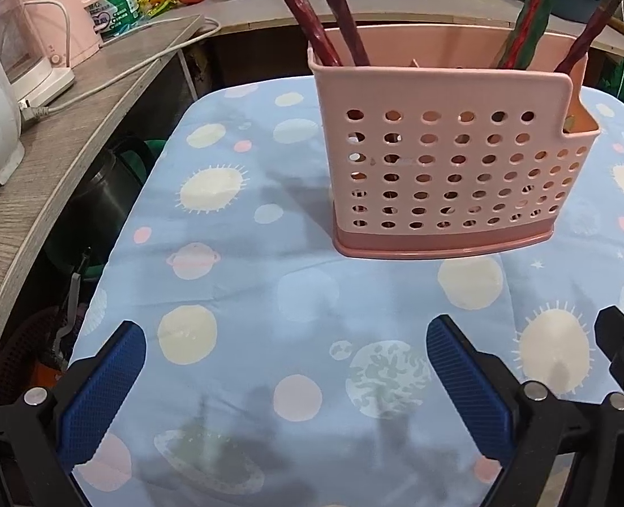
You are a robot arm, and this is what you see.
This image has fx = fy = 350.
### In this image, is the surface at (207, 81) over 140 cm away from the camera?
nope

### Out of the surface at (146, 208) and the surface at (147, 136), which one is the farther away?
the surface at (147, 136)

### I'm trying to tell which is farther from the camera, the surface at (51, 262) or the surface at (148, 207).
the surface at (51, 262)

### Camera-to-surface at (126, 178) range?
51.4 cm

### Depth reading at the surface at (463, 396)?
8.9 cm

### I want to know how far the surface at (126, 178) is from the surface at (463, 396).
57.7 cm

